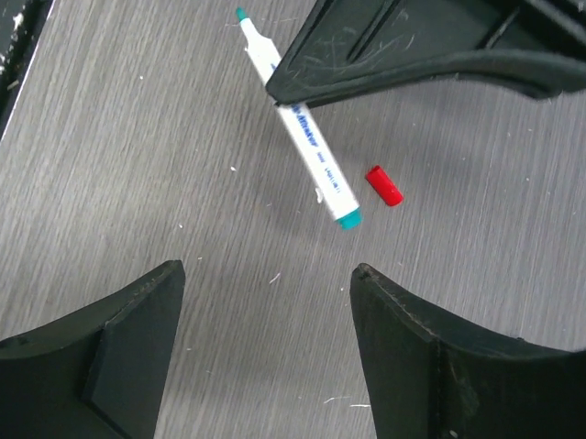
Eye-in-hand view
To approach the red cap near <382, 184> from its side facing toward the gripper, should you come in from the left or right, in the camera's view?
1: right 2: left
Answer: 2
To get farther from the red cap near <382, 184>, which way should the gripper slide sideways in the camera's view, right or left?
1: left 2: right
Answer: 1
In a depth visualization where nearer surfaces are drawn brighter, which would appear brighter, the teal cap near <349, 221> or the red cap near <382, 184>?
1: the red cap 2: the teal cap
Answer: 2
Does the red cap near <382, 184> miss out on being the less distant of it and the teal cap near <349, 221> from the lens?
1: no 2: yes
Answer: 2
